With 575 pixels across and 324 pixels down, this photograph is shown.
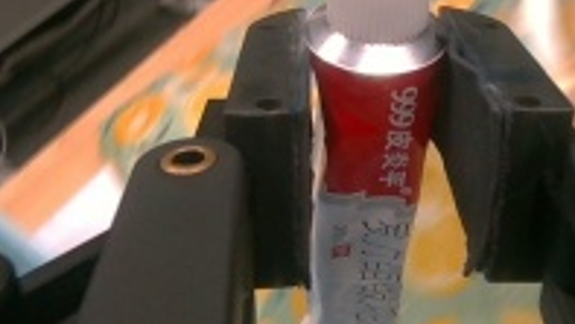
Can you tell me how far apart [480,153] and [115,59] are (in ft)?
6.38

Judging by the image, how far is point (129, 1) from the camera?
85.20 inches

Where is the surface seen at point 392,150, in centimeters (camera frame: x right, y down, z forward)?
(1.7, -0.2, 10.2)

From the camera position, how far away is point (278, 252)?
86 mm

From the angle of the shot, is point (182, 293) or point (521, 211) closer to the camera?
point (182, 293)

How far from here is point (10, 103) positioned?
1.93 meters

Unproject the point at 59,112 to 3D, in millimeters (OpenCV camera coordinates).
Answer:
(-629, -142, 1815)

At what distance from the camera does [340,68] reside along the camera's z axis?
0.09 m

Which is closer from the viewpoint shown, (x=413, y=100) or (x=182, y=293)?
(x=182, y=293)

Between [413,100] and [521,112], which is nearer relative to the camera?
[521,112]

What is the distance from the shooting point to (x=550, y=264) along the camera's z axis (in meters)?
0.08

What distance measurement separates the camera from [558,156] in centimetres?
7.6

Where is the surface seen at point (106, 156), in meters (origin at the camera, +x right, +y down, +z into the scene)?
(-0.122, -0.005, 0.443)

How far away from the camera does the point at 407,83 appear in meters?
0.10

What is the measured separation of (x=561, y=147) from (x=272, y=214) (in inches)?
1.47

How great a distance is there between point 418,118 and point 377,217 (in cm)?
2.0

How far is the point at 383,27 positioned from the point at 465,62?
13mm

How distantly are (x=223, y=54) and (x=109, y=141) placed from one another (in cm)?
9.7

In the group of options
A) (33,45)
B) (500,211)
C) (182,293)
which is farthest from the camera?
(33,45)

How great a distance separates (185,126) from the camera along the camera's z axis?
1.331 ft

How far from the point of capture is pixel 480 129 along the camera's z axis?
83mm

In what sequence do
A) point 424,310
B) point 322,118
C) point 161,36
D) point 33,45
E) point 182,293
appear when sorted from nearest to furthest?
point 182,293, point 322,118, point 424,310, point 161,36, point 33,45
